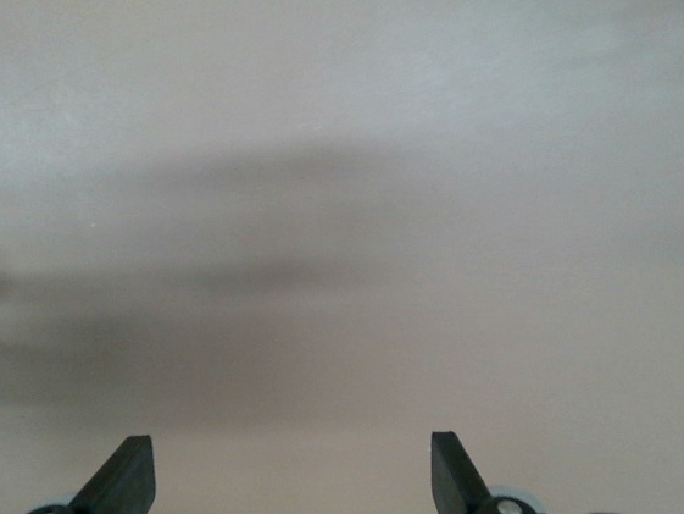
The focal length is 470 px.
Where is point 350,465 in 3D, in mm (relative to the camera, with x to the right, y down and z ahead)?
(10, 244, 545)

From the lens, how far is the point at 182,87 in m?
0.446

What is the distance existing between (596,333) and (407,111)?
291 millimetres

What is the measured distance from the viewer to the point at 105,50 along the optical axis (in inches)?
17.40

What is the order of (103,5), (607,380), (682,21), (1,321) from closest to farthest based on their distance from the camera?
1. (682,21)
2. (103,5)
3. (607,380)
4. (1,321)

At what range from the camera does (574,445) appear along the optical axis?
0.514m

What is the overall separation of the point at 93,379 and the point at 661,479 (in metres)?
0.651

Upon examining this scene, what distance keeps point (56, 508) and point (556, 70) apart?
459 millimetres

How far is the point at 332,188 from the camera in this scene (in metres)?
0.461

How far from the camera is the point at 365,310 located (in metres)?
0.493

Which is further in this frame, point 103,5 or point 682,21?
point 103,5

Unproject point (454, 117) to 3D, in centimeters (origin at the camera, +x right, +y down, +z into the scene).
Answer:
(10.2, -12.6, 43.5)

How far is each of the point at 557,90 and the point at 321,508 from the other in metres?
0.521

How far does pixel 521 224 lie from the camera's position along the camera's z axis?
1.496ft

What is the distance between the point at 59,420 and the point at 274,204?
392 millimetres

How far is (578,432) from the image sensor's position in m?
0.511

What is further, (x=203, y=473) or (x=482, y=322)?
(x=203, y=473)

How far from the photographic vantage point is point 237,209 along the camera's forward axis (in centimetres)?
47.4

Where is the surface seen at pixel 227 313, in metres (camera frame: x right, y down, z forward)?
(-0.124, 0.061, 0.506)

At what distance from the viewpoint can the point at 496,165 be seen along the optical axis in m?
0.443

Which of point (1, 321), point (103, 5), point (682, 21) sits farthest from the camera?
point (1, 321)

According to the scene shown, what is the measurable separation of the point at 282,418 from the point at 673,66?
0.508m
